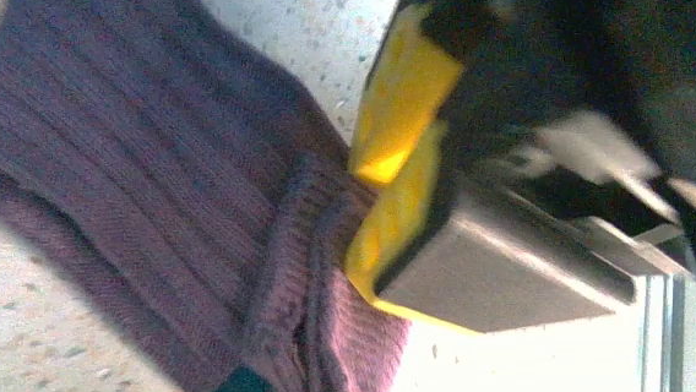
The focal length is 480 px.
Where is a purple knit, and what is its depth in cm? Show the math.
Pixel: (169, 165)
Opposite edges: (0, 28), (395, 366)
Span in pixels = sqrt((395 - 0)^2 + (366 - 28)^2) = 520 px
Physical span ≈ 13.7 cm
Distance from the camera = focal length * physical span / span in pixels = 480 * 13.7 / 520 = 12.6 cm
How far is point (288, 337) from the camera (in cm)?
12.4
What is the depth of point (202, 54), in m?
0.137
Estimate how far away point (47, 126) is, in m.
0.119
